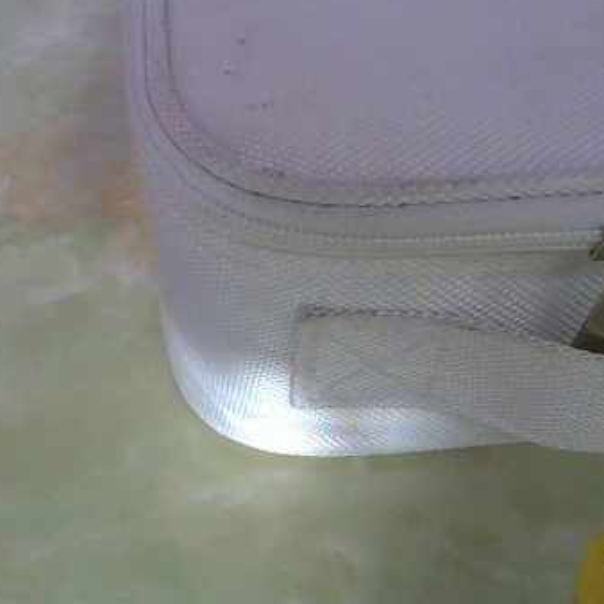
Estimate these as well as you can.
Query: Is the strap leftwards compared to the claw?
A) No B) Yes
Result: A
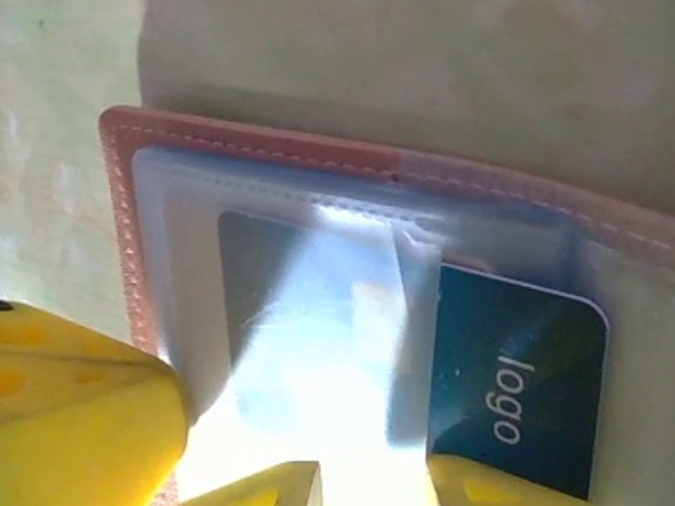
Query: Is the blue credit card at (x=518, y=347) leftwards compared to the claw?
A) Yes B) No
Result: B
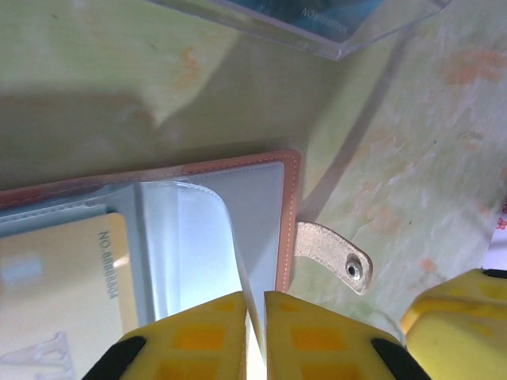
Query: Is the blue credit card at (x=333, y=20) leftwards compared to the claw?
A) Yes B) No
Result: B
